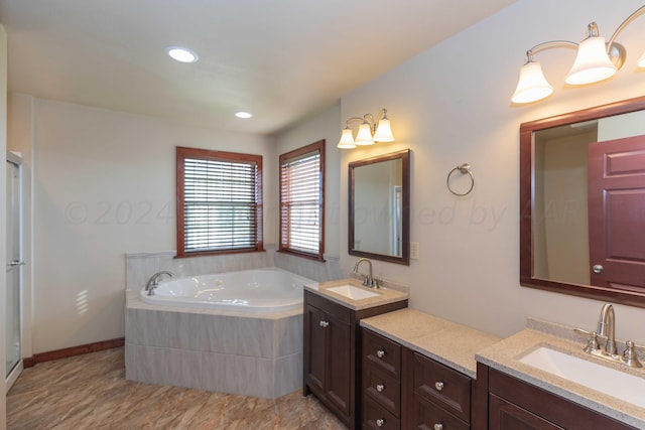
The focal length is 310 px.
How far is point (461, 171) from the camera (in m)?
1.87
